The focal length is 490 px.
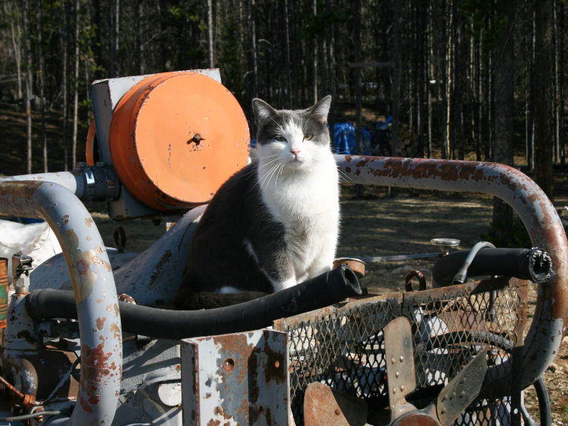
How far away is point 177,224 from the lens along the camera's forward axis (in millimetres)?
2419

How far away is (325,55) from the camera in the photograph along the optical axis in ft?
60.5

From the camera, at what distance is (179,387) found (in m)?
1.71

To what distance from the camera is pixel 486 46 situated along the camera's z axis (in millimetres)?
12037

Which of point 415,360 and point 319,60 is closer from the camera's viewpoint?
point 415,360

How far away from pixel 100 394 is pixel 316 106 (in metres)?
1.73

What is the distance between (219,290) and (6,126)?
2677 cm

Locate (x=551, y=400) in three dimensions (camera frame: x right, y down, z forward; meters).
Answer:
(1.74, 1.22, 3.22)

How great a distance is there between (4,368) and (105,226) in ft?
31.8

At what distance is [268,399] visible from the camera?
1.14 metres

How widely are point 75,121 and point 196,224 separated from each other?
1572 cm

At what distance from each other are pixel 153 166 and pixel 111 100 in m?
0.42

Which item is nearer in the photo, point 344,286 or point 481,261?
point 344,286

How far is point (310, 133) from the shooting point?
2447mm

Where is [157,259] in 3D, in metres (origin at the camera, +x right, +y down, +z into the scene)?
(-0.58, 0.21, 2.26)

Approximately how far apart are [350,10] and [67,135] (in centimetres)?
1344

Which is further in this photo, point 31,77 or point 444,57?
point 31,77

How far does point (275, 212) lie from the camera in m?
2.16

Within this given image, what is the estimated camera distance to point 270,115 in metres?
2.44

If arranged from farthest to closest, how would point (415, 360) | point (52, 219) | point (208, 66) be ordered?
point (208, 66) > point (415, 360) > point (52, 219)

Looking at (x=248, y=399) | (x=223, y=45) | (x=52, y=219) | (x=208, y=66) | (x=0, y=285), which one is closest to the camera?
(x=248, y=399)

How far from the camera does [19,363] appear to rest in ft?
5.70

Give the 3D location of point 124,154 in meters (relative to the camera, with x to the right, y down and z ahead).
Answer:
(-0.74, -0.27, 2.31)
